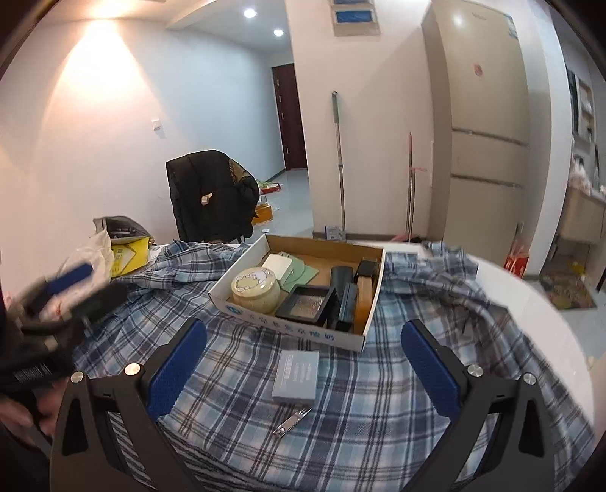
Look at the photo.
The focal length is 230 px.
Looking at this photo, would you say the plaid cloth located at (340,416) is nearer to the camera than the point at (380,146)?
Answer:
yes
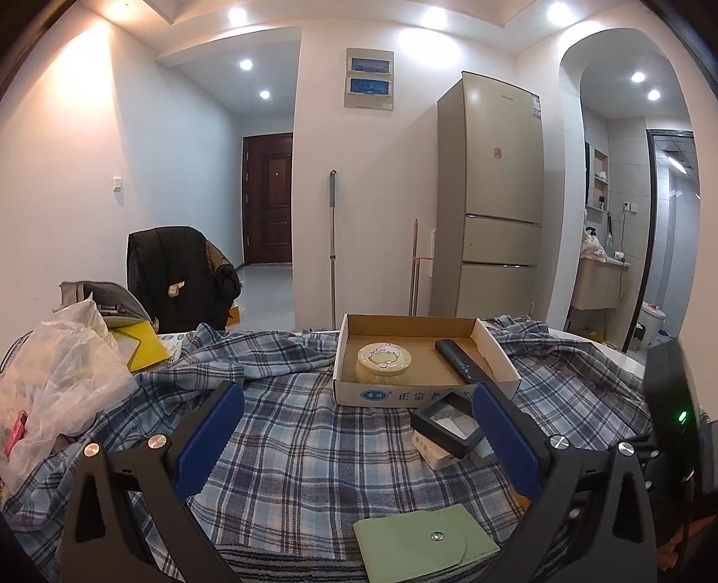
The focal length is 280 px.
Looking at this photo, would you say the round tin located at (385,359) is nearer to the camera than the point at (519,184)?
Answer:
yes
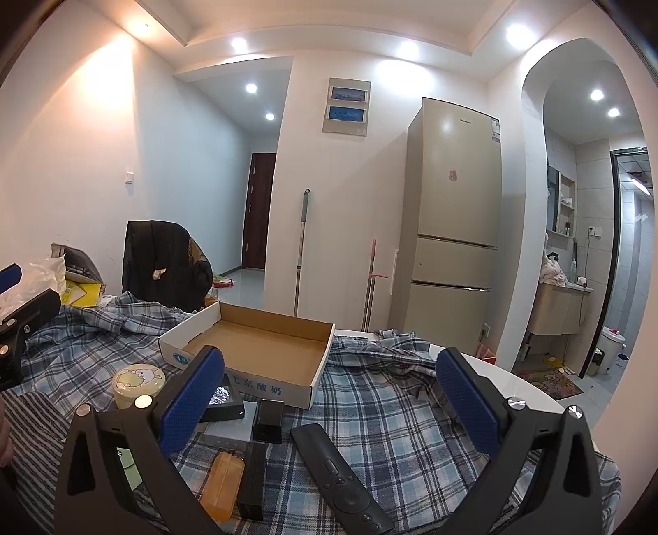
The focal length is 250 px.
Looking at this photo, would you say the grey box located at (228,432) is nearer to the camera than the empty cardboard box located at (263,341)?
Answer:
yes
